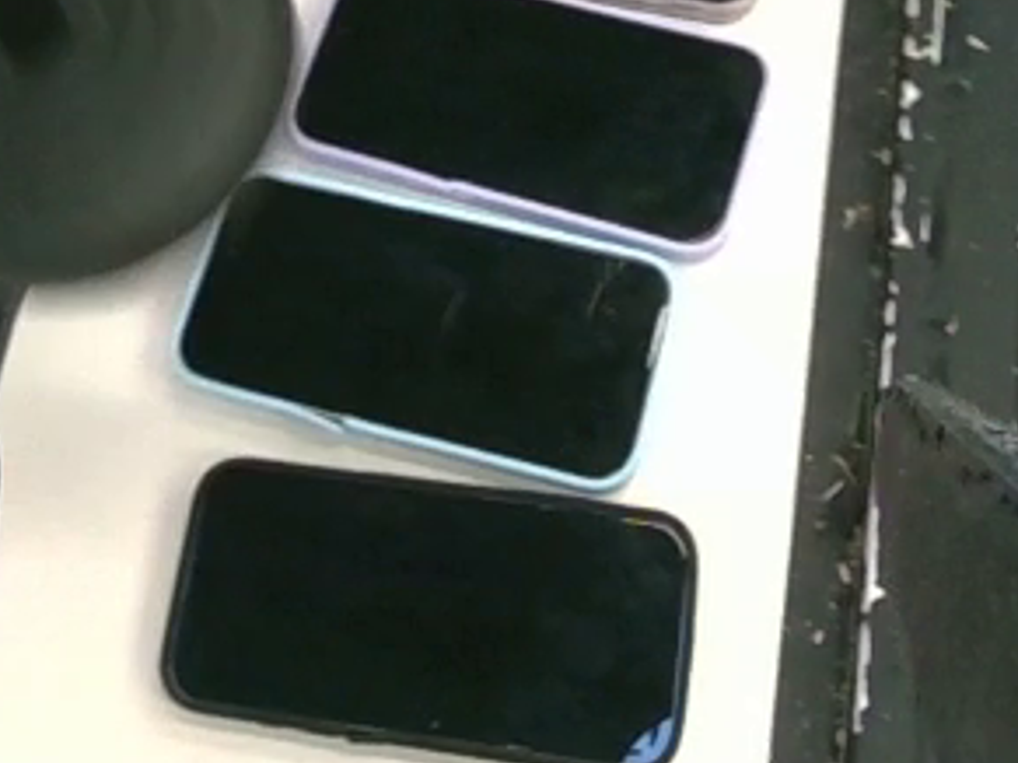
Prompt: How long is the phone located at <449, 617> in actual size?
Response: 15.0 cm

